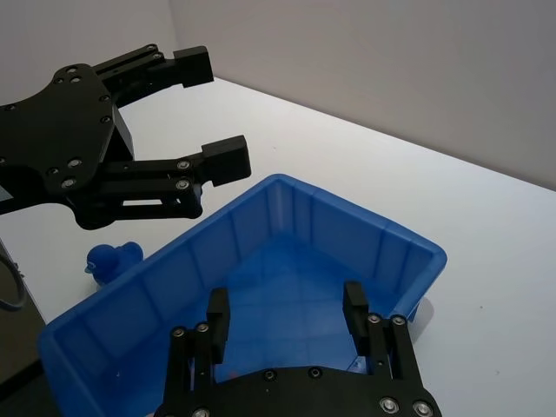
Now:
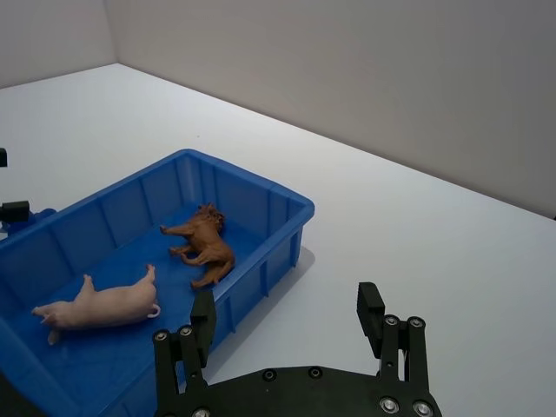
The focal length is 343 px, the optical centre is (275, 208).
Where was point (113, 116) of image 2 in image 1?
[185, 127]
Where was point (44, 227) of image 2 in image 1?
[135, 277]
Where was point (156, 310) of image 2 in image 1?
hidden
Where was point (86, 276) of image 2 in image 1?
hidden
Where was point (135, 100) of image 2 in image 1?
[206, 108]
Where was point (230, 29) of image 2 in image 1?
[310, 28]
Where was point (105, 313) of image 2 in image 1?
hidden
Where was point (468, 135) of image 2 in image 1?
out of view
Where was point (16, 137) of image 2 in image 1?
hidden
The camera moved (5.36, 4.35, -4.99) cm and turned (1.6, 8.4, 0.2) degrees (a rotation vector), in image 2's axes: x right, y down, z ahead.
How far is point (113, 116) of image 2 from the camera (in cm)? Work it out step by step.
In image 1: (185, 127)
Lens distortion: small
Without the rotation = (185, 127) rotated by (-1.6, -8.4, -0.2) degrees = (129, 134)
Disparity in y = 134 - 116 = 18 px
Pixels from centre = 134 - 208 = -74 px
Depth = (focal length * move down - pixels from centre * move ahead) / disparity = (343 * 4.35 - (-74) * (-4.99)) / 18 = (1492.05 - 369.26) / 18 = 1122.79 / 18 = 62.4 cm
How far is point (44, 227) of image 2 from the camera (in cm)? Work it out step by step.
In image 1: (135, 277)
Lens distortion: small
Without the rotation = (135, 277) rotated by (-1.6, -8.4, -0.2) degrees = (71, 293)
Disparity in y = 293 - 227 = 66 px
Pixels from centre = 293 - 208 = 85 px
Depth = (focal length * move down - pixels from centre * move ahead) / disparity = (343 * 4.35 - 85 * (-4.99)) / 66 = (1492.05 - (-424.15)) / 66 = 1916.2 / 66 = 29.0 cm
